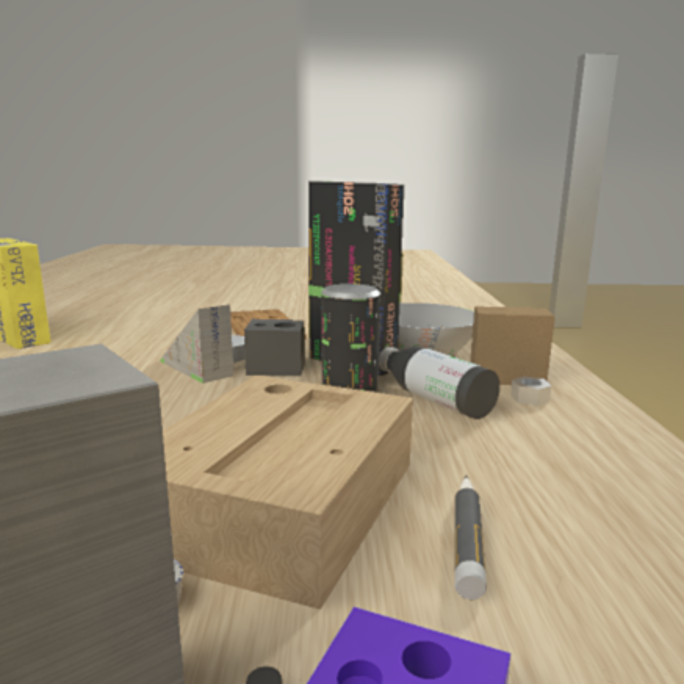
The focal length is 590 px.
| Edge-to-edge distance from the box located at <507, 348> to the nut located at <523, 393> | 2.3 centimetres |
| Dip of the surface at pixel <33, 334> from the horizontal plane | 90 degrees |
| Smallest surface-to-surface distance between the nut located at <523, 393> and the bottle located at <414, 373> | 4.4 centimetres |
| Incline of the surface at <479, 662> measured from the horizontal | 0 degrees |
